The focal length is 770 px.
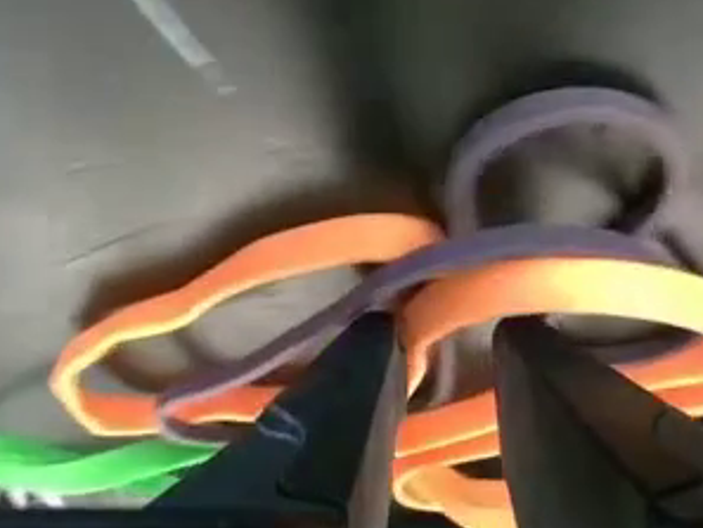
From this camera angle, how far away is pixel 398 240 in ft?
0.336

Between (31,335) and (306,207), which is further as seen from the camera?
(31,335)

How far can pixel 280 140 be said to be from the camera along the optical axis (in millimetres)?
94

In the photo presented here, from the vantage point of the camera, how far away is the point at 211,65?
0.083 meters

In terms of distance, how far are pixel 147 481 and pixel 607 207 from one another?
10.4 cm

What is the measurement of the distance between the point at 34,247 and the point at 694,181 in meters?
0.093

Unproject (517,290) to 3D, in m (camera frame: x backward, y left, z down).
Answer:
(-0.094, -0.020, 0.003)

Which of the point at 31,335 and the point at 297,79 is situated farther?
the point at 31,335

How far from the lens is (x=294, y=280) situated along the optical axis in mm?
118

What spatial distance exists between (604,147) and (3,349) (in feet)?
0.372

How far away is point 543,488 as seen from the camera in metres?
0.085

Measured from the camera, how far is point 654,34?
0.253 ft

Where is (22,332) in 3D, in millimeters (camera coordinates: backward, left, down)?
(-142, 59, 12)

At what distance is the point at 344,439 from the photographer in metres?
0.070

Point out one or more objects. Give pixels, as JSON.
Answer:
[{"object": "orange rubber band", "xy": [626, 299]}]

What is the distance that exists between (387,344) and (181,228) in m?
0.036

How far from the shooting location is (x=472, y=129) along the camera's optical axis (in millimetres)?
90

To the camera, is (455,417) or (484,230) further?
(455,417)
